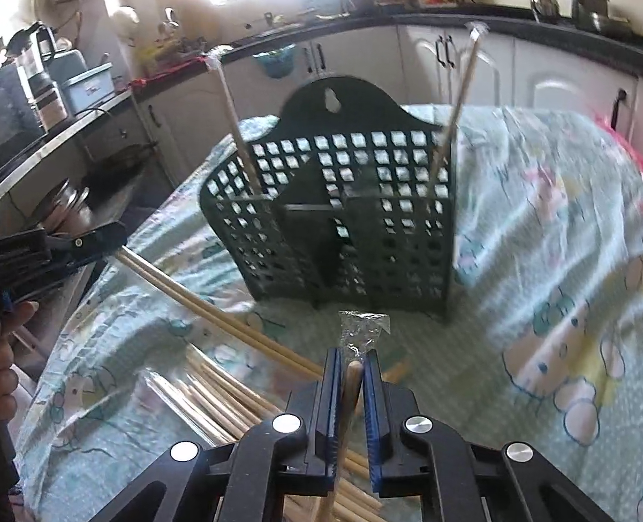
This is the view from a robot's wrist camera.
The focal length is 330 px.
Operator: Not the pixel distance, the real one: how far is the surface at (558, 326) from the desk located at (595, 270)? No need to be exact. Tell me briefly.
Robot: About 79 mm apart.
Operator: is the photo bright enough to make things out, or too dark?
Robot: bright enough
Operator: How much distance lies between the green basket located at (355, 228) and the surface at (140, 121), point to point? No need to be exact. Tell me briefly.
Robot: Roughly 1554 mm.
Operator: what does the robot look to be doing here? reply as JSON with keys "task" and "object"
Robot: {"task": "picking up sticks, probably to put them in the basket", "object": "thin wooden stick with clear wrap on its end"}
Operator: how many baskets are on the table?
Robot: just one
